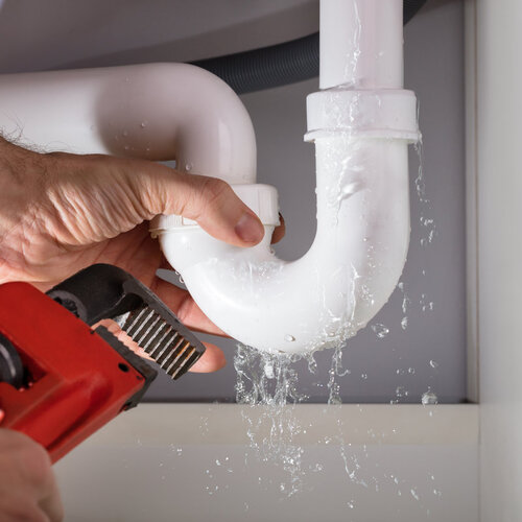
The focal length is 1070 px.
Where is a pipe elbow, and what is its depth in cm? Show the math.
Pixel: (323, 270)
Opposite edges: (216, 323), (406, 189)
Size in the image = √((406 - 216)² + (323 - 189)²) = 232 px
Physical size ≈ 10.7 cm
Depth = focal length × physical size / size in the image = 1070 × 10.7 / 232 = 49.3 cm
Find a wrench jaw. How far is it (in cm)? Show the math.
Pixel: (131, 314)
Opposite edges: (72, 277), (197, 358)
Size in the image = √((197 - 72)² + (358 - 277)²) = 149 px
Physical size ≈ 6.5 cm
Depth = focal length × physical size / size in the image = 1070 × 6.5 / 149 = 46.7 cm
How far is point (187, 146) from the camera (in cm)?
52.9
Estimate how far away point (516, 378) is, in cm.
57.2
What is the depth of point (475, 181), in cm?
63.3
